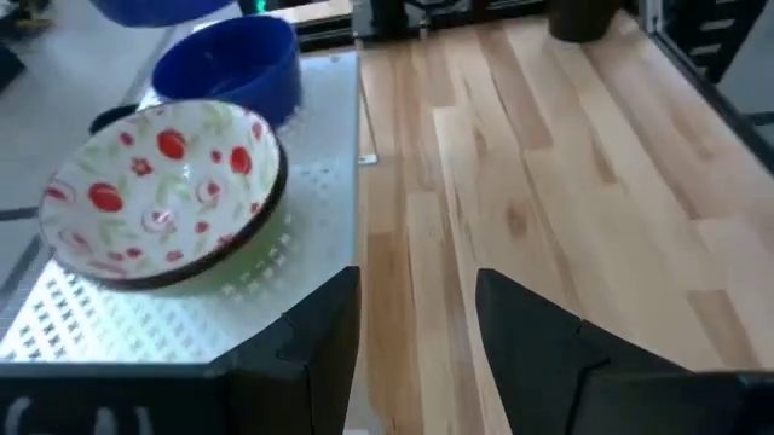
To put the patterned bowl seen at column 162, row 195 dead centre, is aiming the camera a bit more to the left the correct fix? Yes.
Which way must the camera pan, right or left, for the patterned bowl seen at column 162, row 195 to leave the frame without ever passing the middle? Right.
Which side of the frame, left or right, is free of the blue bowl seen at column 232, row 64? Right.
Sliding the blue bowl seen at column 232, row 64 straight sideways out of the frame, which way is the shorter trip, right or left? Left.
